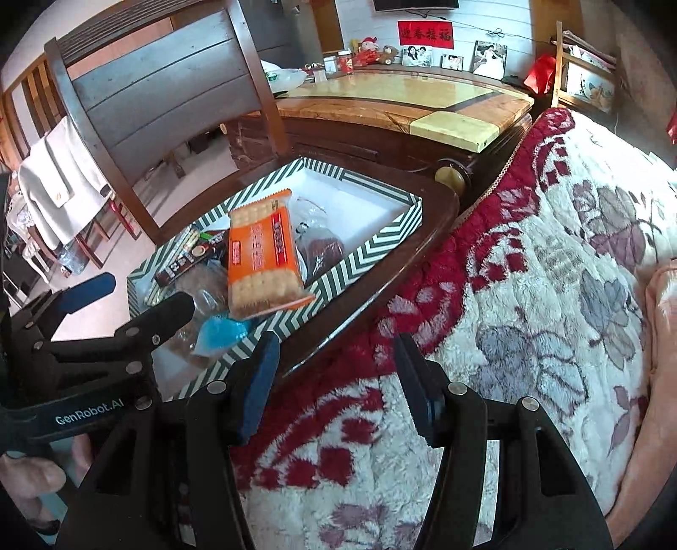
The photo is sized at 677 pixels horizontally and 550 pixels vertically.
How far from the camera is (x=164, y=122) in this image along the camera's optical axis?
1.069 feet

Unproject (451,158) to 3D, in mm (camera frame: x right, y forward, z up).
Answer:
(255, 490, 260)

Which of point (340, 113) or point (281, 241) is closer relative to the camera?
point (281, 241)

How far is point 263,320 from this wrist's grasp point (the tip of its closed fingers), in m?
0.084

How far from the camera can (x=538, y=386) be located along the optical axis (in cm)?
15.5

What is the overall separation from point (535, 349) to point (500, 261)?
10.6 centimetres

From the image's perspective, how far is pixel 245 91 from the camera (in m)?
0.384

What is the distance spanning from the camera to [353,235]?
292 millimetres

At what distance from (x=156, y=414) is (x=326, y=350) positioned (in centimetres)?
17.1

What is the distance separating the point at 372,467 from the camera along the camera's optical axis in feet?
0.504

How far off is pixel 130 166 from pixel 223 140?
2194mm

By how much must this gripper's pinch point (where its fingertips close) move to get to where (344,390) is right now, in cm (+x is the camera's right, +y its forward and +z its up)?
(0.7, 7.3, -5.7)

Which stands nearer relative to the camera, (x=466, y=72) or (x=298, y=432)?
(x=298, y=432)

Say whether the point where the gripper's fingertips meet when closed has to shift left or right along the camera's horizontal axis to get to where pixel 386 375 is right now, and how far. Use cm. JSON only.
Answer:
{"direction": "right", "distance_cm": 4.2}

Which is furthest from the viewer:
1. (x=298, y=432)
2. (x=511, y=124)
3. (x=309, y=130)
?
(x=309, y=130)

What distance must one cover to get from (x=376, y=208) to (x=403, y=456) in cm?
27.1

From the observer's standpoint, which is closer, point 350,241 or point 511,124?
point 350,241

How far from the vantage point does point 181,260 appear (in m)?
0.239

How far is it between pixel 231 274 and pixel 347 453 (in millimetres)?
167

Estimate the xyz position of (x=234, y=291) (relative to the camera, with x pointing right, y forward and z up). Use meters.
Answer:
(-0.077, 0.191, -0.011)

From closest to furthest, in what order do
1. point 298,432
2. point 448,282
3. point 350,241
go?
point 298,432 < point 448,282 < point 350,241

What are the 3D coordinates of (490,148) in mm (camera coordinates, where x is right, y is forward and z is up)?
(358, 470, 297)

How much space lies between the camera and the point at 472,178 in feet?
1.608

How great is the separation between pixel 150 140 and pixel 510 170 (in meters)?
0.620

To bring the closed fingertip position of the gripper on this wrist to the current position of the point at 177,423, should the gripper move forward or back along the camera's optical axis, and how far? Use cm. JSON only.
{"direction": "back", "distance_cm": 6.8}

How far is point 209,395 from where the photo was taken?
0.071 meters

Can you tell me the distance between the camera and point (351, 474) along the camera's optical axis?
153 millimetres
